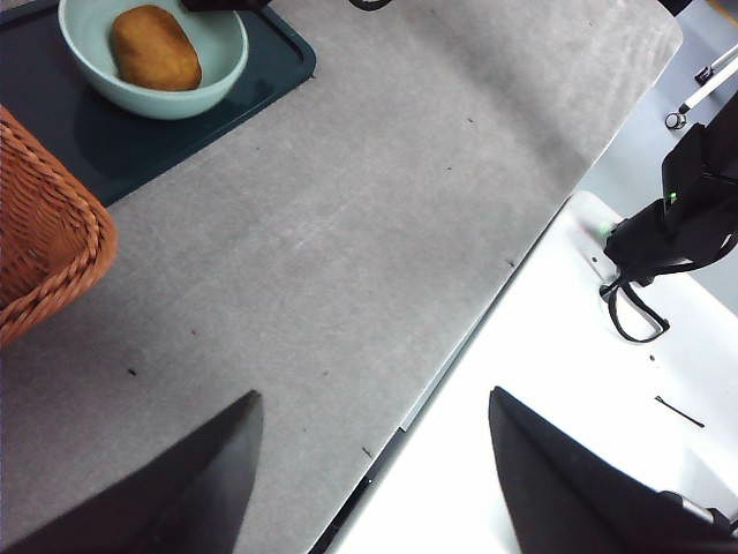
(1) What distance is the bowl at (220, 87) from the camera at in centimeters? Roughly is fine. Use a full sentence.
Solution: The bowl at (220, 87) appears at a camera distance of 37 centimetres.
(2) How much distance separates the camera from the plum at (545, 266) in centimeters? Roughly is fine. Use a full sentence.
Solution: I don't see a plum.
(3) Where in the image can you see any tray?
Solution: (149, 133)
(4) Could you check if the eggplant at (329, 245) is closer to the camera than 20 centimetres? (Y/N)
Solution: There isn't an eggplant in this view.
